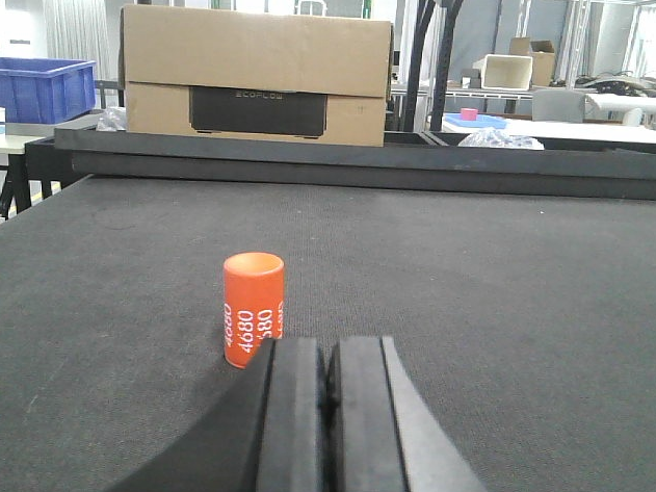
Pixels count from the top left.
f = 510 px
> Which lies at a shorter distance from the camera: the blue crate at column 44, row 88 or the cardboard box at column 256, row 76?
the cardboard box
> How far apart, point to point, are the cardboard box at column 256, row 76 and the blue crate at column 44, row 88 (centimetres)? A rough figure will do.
74 cm
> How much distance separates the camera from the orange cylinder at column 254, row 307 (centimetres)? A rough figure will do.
38 cm
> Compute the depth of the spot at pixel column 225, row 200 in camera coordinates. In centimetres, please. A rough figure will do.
80 cm
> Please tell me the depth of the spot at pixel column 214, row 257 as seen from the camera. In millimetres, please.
584 mm
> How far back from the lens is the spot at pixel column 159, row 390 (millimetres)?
361 mm
